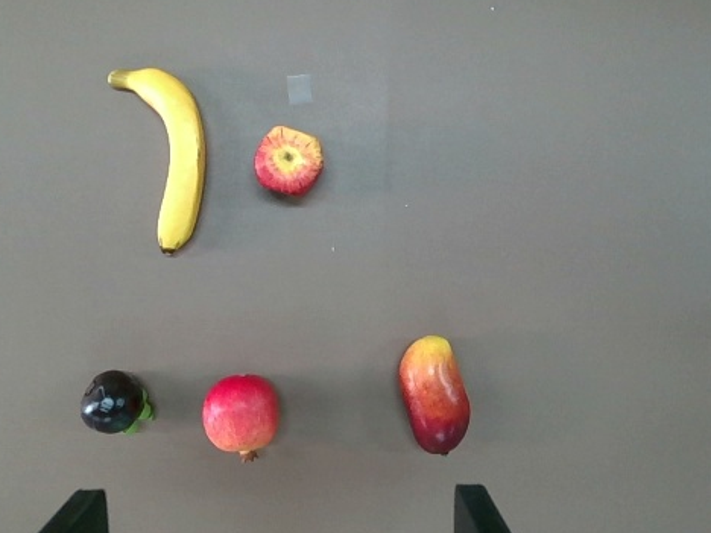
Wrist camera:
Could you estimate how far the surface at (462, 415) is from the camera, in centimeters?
It's roughly 58.7 cm from the lens.

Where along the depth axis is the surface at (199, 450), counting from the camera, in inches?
Somewhere near 24.7 in.

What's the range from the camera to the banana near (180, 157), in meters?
0.572 m or so.

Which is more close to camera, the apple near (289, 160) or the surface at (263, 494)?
Closer: the apple near (289, 160)

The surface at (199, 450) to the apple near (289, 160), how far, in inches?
Around 12.9 in, point to point.

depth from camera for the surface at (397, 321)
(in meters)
I'd estimate 0.632 m.

